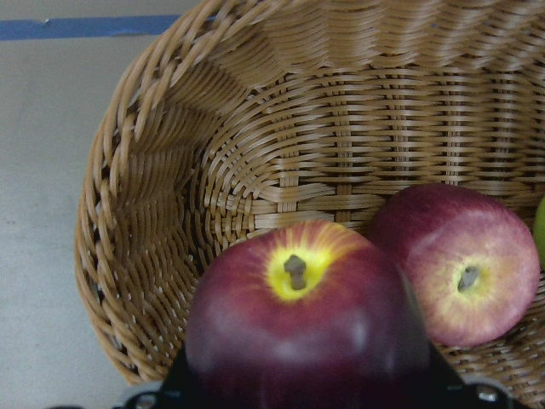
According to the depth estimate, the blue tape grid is 203 mm from the camera.
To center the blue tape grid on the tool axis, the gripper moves 147 mm left and 142 mm up.
